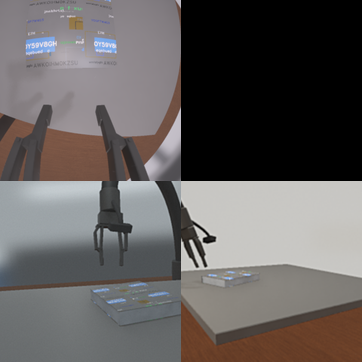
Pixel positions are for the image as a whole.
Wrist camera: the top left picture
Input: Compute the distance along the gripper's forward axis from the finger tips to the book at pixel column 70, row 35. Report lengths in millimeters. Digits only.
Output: 79
